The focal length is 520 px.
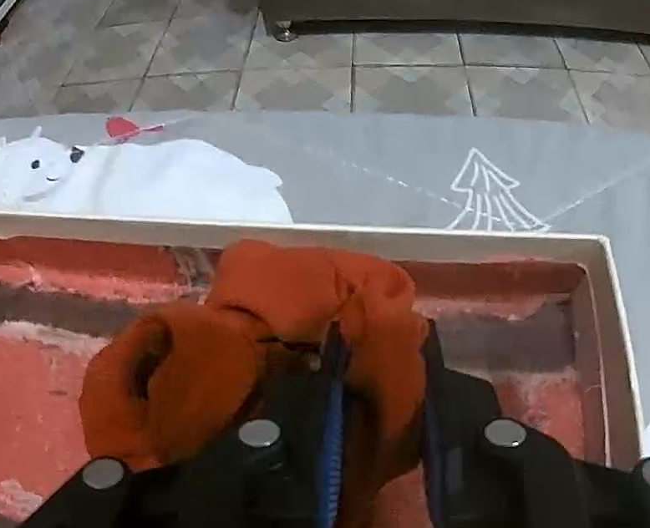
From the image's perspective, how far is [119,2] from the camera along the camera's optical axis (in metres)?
1.638

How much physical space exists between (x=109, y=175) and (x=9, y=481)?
0.406ft

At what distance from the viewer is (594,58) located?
4.226 ft

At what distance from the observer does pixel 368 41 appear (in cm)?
138.0

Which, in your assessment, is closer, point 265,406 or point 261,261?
point 265,406

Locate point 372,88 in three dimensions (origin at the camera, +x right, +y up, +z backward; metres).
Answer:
(0.119, 0.456, -1.282)

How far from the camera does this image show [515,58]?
1303 mm

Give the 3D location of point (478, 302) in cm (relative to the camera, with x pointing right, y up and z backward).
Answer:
(4.7, -1.2, -15.3)

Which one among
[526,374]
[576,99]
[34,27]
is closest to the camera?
[526,374]

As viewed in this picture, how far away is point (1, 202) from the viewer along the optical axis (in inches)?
7.63

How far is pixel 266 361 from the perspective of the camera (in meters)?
0.105

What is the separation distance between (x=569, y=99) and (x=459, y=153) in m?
1.254

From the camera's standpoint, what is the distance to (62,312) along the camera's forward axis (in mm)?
167

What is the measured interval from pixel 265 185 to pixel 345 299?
8.3 cm

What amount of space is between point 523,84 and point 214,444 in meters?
1.392

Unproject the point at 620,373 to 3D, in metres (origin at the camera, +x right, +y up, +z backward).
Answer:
(0.073, -0.030, -0.112)

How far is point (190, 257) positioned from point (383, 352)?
7.9cm

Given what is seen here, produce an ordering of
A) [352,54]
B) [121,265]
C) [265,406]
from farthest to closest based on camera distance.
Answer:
[352,54], [121,265], [265,406]

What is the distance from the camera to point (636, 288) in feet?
0.489

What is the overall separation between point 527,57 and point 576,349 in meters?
1.405

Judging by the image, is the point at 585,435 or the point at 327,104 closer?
the point at 585,435

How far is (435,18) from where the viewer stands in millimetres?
1317

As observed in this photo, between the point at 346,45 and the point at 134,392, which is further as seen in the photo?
the point at 346,45
